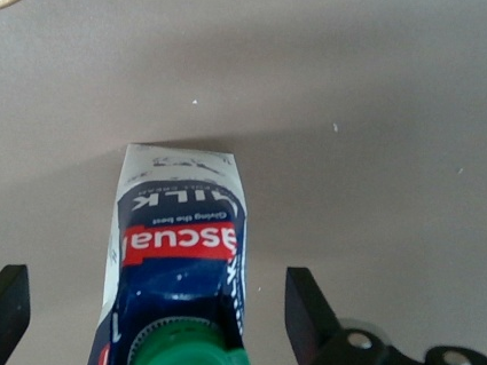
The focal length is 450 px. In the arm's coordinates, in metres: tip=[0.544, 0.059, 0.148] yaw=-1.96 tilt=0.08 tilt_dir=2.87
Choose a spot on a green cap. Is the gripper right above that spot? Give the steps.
Green cap: at (182, 360)
Spot straight below the gripper: (156, 293)
Gap right in the picture: about 0.009 m
Gap up in the picture: about 0.004 m
Picture right, in the arm's axes = (cos(yaw), sin(yaw)) = (cos(-1.96), sin(-1.96)) = (-0.379, -0.925)
Picture up, in the arm's axes = (-sin(yaw), cos(yaw)) = (0.925, -0.379)
Move = gap right * picture right + gap up * picture up = 0.009 * (-0.379, -0.925) + 0.004 * (0.925, -0.379) = (0.000, -0.010) m
Goal = tip + move = (0.544, 0.059) + (0.000, -0.010) = (0.544, 0.049) m
Length of the move = sqrt(0.000^2 + (-0.010)^2) = 0.010 m
Lined up (within 0.02 m)? 0.010 < 0.02, so yes
